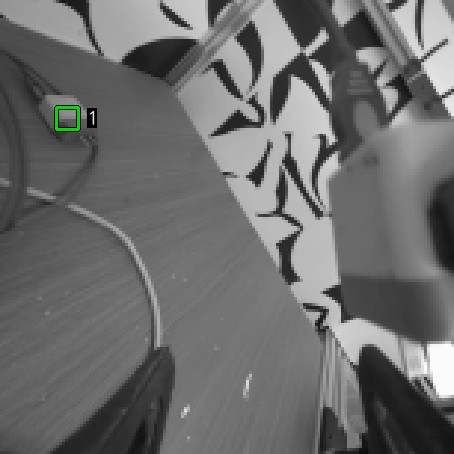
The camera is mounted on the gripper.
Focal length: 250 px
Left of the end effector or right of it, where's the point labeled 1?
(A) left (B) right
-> A
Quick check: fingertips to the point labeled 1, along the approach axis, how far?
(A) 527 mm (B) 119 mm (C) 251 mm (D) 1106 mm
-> C
